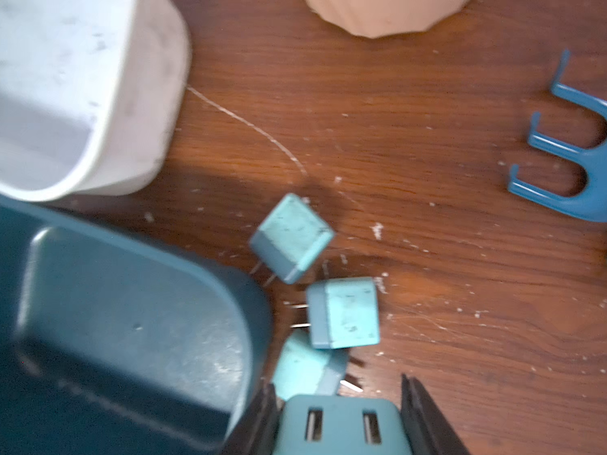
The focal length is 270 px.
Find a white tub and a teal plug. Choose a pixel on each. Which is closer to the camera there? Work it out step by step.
White tub: pixel (58, 81), depth ≈ 22.8 cm
Teal plug: pixel (341, 441), depth ≈ 7.1 cm
Depths: 7.1 < 22.8
Closer: teal plug
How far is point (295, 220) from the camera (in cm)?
18.1
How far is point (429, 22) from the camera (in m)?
0.184
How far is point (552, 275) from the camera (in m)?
0.185
